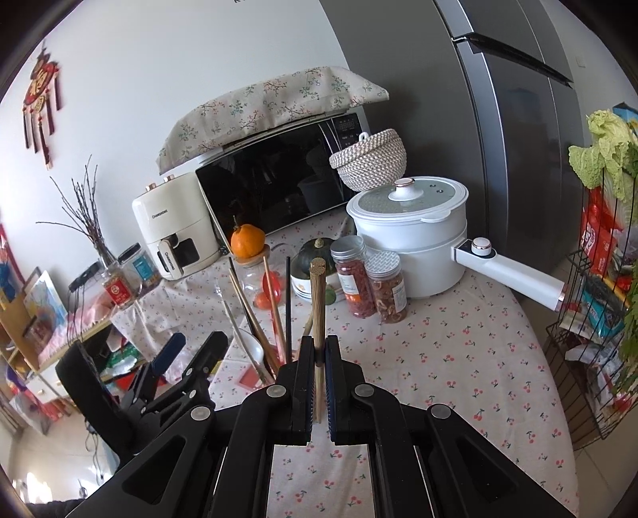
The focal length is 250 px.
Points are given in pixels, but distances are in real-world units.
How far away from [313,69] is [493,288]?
647mm

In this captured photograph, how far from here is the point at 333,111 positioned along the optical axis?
522 mm

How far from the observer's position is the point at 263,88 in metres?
0.434

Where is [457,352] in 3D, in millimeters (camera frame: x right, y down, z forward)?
(210, 111, 328)

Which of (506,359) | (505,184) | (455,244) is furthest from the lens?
(505,184)

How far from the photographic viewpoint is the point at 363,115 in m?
0.805

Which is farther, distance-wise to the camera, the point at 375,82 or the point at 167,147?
the point at 375,82

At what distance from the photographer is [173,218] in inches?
23.01

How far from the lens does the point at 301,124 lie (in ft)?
1.715

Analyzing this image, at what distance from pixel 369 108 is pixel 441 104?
1.267 feet

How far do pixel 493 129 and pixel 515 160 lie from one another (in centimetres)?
9.0

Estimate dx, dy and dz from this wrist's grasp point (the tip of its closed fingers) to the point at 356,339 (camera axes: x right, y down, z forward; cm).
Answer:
(6.1, 6.8, 29.3)

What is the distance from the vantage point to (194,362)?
166 millimetres

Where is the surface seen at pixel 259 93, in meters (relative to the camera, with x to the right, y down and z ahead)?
(-0.143, -0.436, 0.438)

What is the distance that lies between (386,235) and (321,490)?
0.382 m

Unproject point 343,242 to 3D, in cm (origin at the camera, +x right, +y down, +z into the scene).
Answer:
(3.7, -6.4, 40.7)

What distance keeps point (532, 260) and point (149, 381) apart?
0.917m

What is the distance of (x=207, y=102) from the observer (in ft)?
1.384

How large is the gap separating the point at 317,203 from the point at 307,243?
167 millimetres

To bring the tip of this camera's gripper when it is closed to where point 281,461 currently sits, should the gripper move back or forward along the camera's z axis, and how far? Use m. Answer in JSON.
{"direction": "forward", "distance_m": 0.141}

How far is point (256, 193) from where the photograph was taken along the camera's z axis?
1.904 feet

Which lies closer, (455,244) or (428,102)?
(455,244)

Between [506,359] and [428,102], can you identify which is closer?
[506,359]

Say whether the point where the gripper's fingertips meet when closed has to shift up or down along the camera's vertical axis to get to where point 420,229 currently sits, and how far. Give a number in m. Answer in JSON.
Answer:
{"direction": "up", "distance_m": 0.114}

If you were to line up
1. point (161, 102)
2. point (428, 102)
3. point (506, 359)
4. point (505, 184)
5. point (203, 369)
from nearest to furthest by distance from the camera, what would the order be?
point (203, 369) < point (506, 359) < point (505, 184) < point (428, 102) < point (161, 102)

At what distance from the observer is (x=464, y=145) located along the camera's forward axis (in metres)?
0.459

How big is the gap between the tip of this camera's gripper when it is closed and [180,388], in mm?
114
